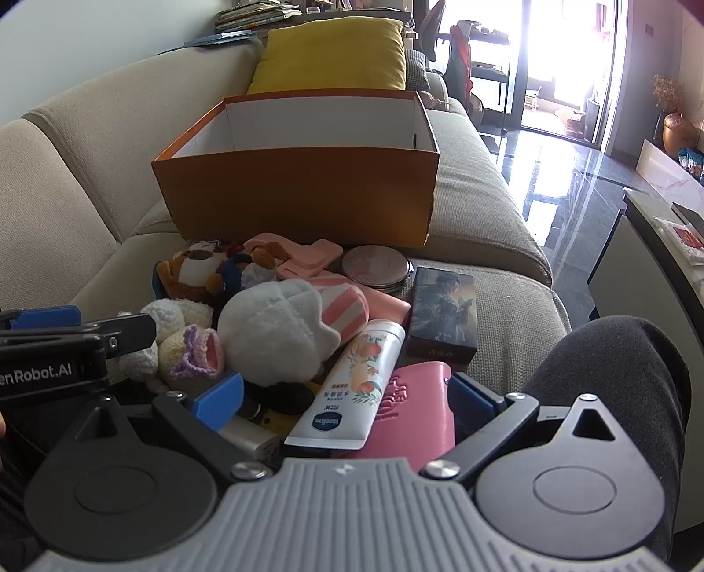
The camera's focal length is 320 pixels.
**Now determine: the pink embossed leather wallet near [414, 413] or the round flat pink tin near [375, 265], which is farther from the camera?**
The round flat pink tin

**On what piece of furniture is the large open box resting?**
A beige fabric sofa.

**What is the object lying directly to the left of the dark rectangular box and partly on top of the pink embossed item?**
It is a white squeeze tube decorated with a fruit and leaf design.

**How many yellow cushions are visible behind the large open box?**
There is one yellow cushion visible.

